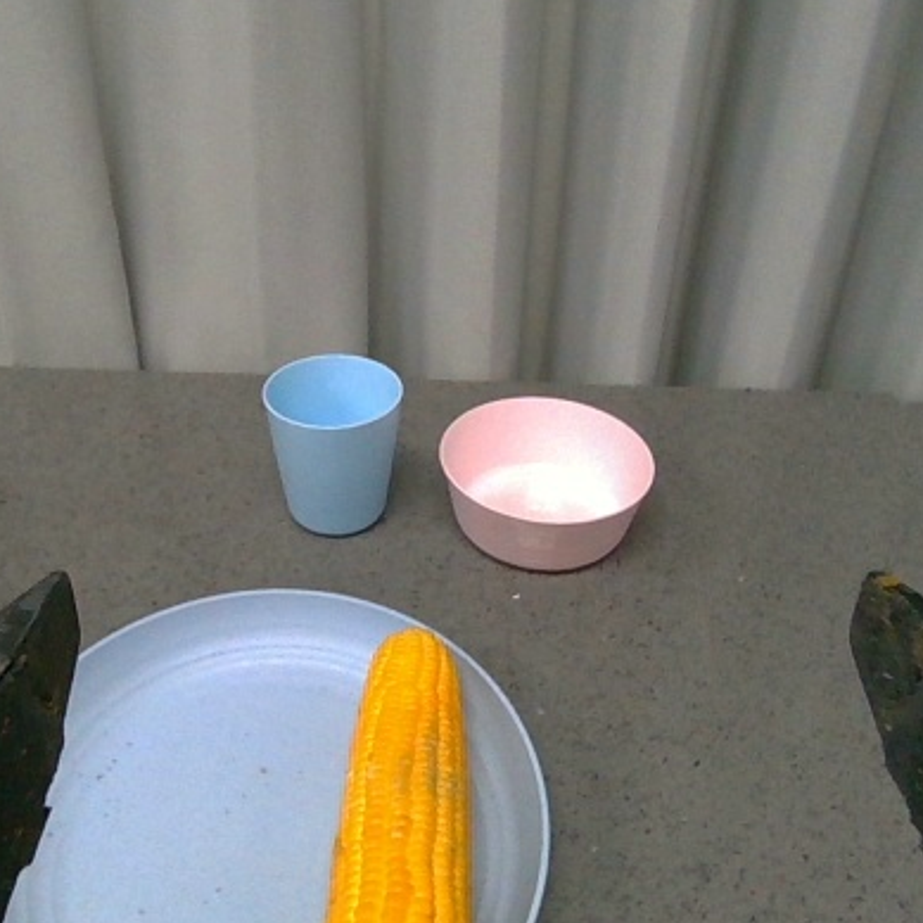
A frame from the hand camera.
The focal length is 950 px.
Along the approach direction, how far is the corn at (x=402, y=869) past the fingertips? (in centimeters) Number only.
11.5

